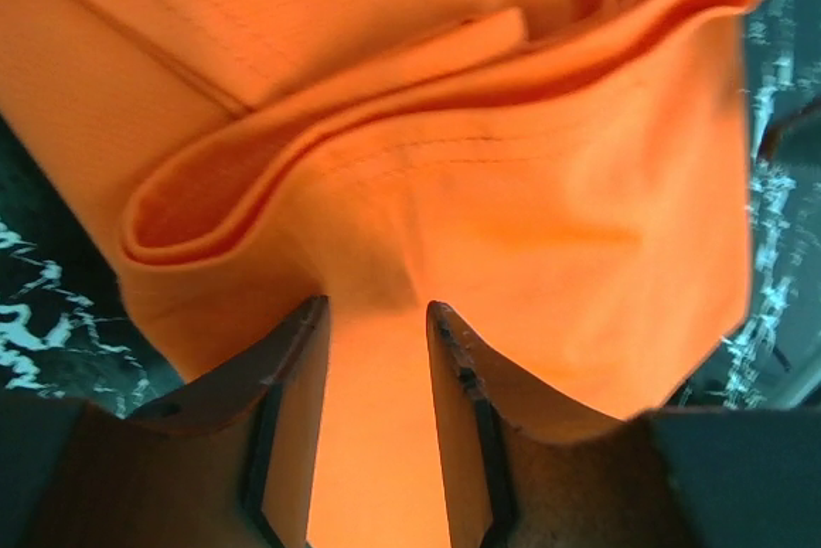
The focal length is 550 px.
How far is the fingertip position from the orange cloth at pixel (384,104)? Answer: ~6 centimetres
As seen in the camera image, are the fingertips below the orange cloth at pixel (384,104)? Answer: yes
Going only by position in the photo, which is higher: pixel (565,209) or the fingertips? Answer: pixel (565,209)
